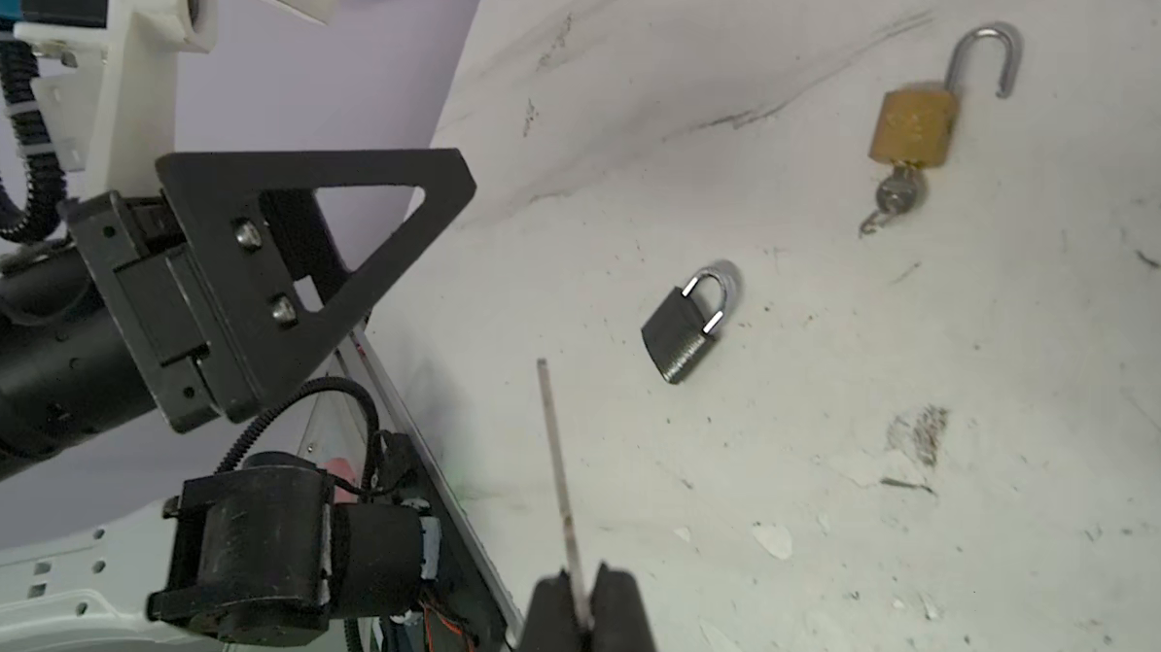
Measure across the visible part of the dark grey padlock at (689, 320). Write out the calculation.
Real size ~ 5.1 cm
Edges: (653, 362), (729, 274)
Size in the image = sqrt((729 - 653)**2 + (362 - 274)**2) = 116 px
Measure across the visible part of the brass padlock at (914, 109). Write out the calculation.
Real size ~ 2.6 cm
Edges: (892, 91), (950, 140)
Size in the image = sqrt((950 - 892)**2 + (140 - 91)**2) = 76 px
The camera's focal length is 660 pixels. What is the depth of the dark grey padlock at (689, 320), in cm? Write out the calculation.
Distance from the camera = focal length * real size / size in the image = 660 * 5.1 / 116 = 29.0 cm
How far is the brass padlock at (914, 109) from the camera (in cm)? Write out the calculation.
Distance from the camera = focal length * real size / size in the image = 660 * 2.6 / 76 = 22.6 cm
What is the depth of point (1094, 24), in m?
0.204
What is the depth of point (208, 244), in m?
0.167
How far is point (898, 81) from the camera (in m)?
0.253
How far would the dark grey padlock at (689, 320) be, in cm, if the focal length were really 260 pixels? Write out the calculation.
Distance from the camera = focal length * real size / size in the image = 260 * 5.1 / 116 = 11.4 cm
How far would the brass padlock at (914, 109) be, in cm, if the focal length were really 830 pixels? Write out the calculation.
Distance from the camera = focal length * real size / size in the image = 830 * 2.6 / 76 = 28.4 cm
